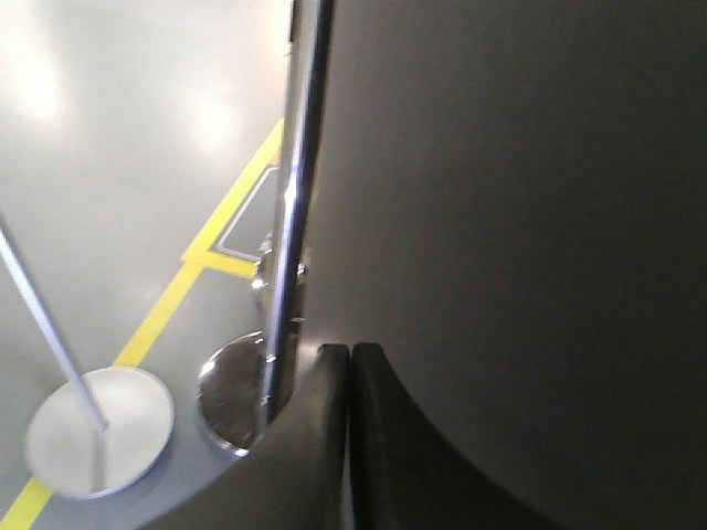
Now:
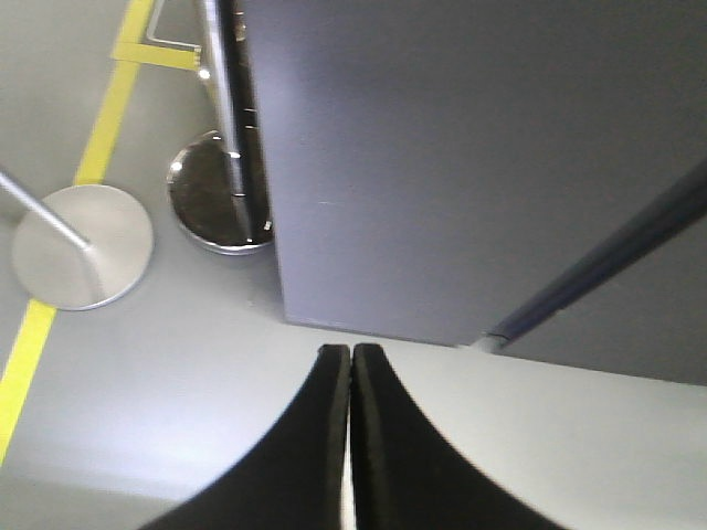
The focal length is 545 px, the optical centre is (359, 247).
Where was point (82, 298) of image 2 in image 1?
[82, 486]
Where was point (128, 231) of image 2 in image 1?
[149, 419]
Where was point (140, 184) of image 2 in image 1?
[173, 375]
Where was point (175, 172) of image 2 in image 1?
[209, 367]
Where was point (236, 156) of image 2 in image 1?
[272, 359]
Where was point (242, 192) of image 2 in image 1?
[268, 394]
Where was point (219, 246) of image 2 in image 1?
[232, 448]
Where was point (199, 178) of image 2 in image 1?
[231, 375]
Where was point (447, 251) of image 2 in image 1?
hidden
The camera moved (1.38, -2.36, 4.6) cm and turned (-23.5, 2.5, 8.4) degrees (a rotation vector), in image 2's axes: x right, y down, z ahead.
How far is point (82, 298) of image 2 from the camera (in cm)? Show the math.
Same point in image 1: (82, 486)
Lens distortion: small
Corrected for the turn = (82, 486) rotated by (23.5, -2.5, -8.4) degrees = (100, 287)
Parallax in x = 100 − 82 = 18 px
Pixels from centre = 100 − 359 = -259 px
Depth = (focal length × move right − pixels from centre × move ahead) / parallax = (545 × 1.38 − (-259) × 4.6) / 18 = (752.1 − (-1191.4)) / 18 = 1943.5 / 18 = 108.0 cm
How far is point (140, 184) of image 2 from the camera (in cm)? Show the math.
Same point in image 1: (173, 375)
Lens distortion: small
Corrected for the turn = (173, 375) rotated by (23.5, -2.5, -8.4) degrees = (154, 177)
Parallax in x = 154 − 140 = 14 px
Pixels from centre = 154 − 359 = -205 px
Depth = (focal length × move right − pixels from centre × move ahead) / parallax = (545 × 1.38 − (-205) × 4.6) / 14 = (752.1 − (-943)) / 14 = 1695.1 / 14 = 121.1 cm
